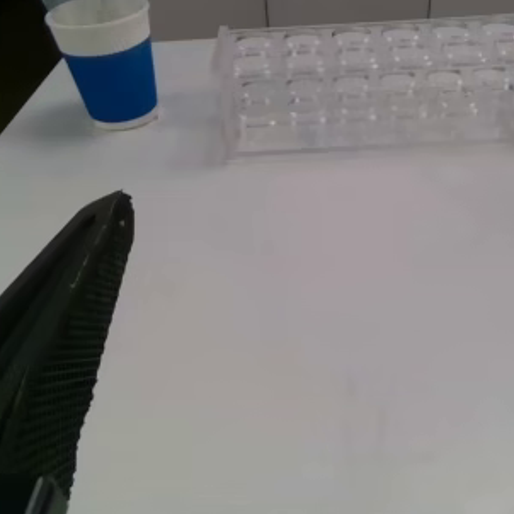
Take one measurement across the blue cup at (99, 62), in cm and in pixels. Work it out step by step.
Real span ≈ 6.3 cm
Edges: (69, 65), (152, 58)
Apparent span = sqrt((152 - 69)^2 + (65 - 58)^2) = 83 px
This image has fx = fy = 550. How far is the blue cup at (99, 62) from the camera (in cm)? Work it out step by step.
Distance from the camera = focal length * real span / apparent span = 550 * 6.3 / 83 = 41.7 cm
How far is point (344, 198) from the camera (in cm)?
37.2
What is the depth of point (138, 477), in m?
0.236
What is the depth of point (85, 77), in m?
0.428
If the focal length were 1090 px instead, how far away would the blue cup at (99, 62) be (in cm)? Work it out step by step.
Distance from the camera = focal length * real span / apparent span = 1090 * 6.3 / 83 = 82.7 cm
